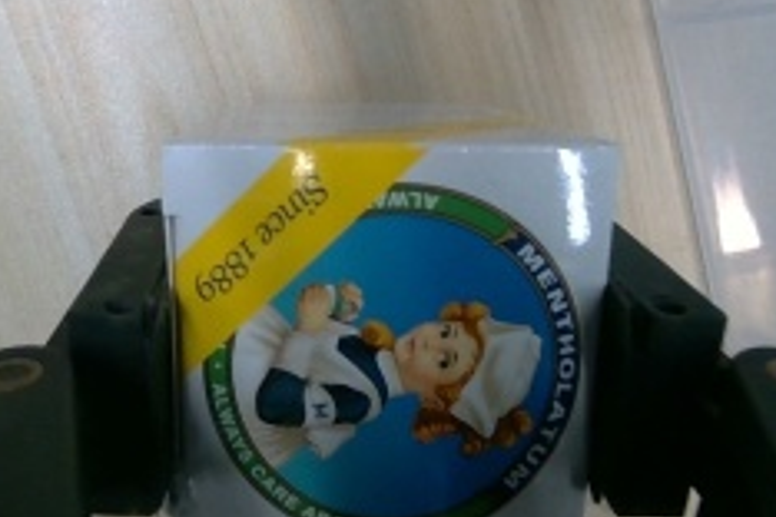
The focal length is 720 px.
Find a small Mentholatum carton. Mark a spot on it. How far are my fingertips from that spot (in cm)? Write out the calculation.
Where the fingertips would meet: pixel (357, 247), depth ≈ 11.2 cm
Small Mentholatum carton: pixel (392, 230), depth ≈ 7.7 cm
Ahead = object depth − fingertip depth = 7.7 − 11.2 = -3.5 cm
Right of the fingertips ≈ 0.1 cm
Down from the fingertips ≈ -0.4 cm
Total distance = √(ahead² + right² + down²) = √((-3.5)² + 0.1² + (-0.4)²) = 3.5 cm
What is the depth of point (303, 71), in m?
0.145
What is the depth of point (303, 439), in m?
0.081
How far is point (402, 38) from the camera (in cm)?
14.5
